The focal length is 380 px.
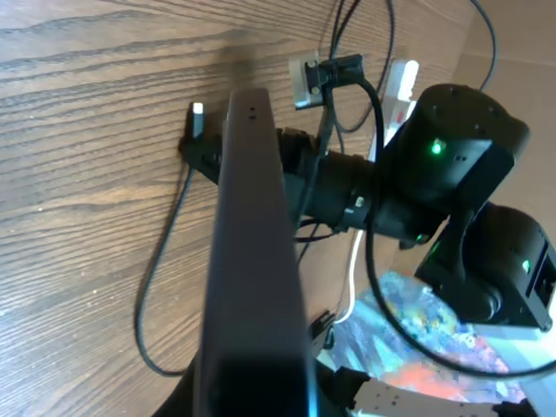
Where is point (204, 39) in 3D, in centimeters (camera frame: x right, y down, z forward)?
(-5.8, -13.1, 29.0)

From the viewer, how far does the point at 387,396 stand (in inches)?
20.02

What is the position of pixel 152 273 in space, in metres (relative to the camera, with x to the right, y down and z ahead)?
(-0.114, 0.059, 0.333)

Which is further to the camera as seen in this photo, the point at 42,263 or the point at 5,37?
the point at 42,263

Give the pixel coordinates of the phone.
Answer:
(255,289)

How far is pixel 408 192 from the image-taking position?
0.901 feet

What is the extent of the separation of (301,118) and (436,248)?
230 mm

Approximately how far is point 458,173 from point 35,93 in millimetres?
261

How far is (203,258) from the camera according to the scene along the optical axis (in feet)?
1.270

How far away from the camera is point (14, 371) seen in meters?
0.256

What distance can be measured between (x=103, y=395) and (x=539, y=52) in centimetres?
100.2

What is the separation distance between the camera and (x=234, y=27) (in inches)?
12.22

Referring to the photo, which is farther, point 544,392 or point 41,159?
point 544,392

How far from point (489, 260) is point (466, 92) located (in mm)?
113

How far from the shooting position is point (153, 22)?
25.0cm

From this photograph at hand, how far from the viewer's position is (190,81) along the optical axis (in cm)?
29.3

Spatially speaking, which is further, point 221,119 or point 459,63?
point 459,63

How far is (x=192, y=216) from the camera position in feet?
1.151
